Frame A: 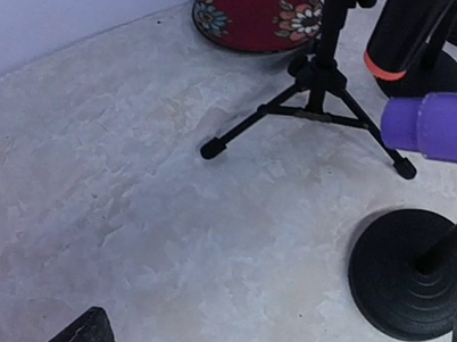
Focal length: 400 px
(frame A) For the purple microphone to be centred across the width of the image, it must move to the left.
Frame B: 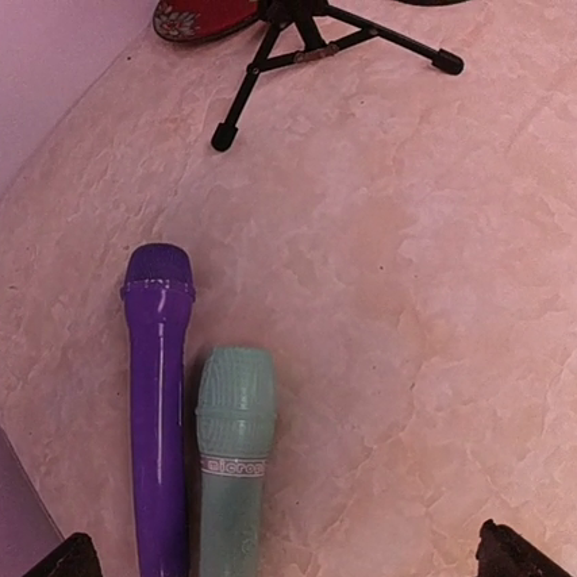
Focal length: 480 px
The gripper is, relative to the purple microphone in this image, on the right.
